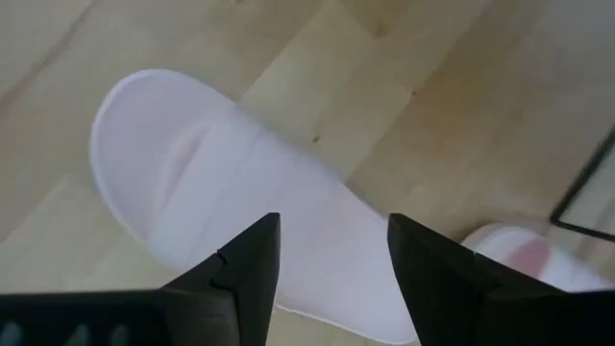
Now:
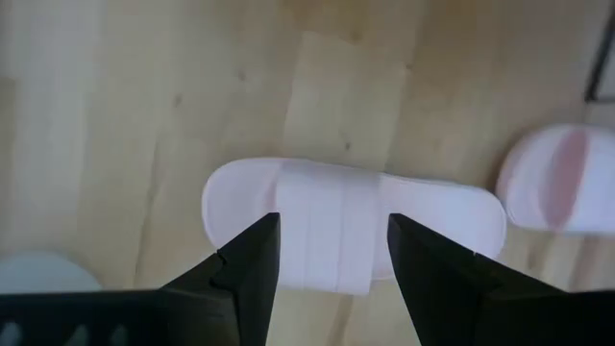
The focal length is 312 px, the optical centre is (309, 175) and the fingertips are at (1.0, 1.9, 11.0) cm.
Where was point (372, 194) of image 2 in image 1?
[324, 199]
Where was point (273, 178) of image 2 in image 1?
[210, 122]
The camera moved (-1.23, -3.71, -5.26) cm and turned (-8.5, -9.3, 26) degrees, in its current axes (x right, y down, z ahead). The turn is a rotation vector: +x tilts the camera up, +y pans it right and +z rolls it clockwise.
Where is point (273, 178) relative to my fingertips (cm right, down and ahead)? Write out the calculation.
Match in image 1: (210, 122)
Lens distortion: small
Without the rotation = (210, 122) rotated by (8.5, 9.3, -26) degrees = (237, 115)
Shift in y = 115 - 178 = -63 px
Pixels from centre = 115 - 175 = -60 px
Depth = (focal length * move down - pixels from centre * move ahead) / shift = (312 * (-3.71) - (-60) * (-5.26)) / (-63) = (-1157.52 - 315.6) / (-63) = -1473.12 / (-63) = 23.4 cm
Right of the camera = (x - centre x) * depth / focal length = (273 - 309) * 23.4 / 312 = -2.7 cm
Down from the camera = (y - centre y) * depth / focal length = (178 - 175) * 23.4 / 312 = 0.2 cm
Offset = (right, down, depth) - fingertips = (-2.7, 0.2, 23.4) - (1.0, 1.9, 11.0) = (-3.7, -1.7, 12.4) cm
Between the fingers? no
